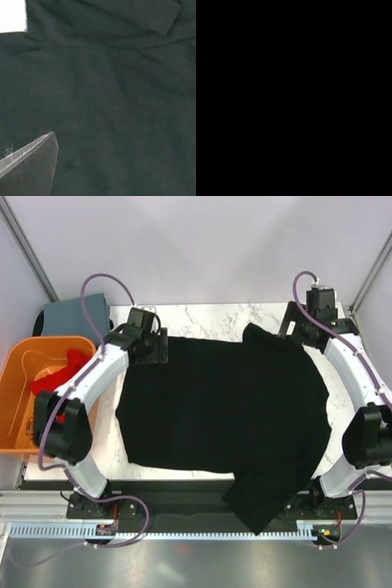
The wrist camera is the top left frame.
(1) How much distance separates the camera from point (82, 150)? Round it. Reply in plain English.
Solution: Its depth is about 14in.
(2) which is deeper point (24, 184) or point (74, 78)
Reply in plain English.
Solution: That would be point (74, 78).
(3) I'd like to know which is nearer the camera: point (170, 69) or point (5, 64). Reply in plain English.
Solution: Point (170, 69) is closer to the camera.
